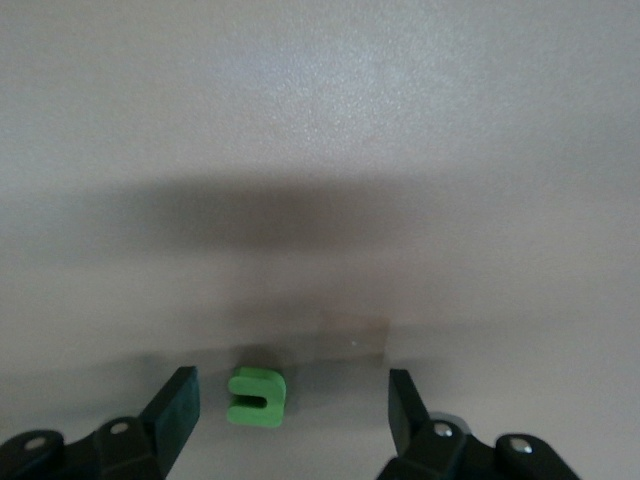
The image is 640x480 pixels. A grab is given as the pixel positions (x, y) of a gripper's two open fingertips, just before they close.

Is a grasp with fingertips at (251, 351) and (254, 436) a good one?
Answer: Yes

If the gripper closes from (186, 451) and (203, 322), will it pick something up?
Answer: No

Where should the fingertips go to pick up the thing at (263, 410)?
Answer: [[205, 392], [311, 398]]

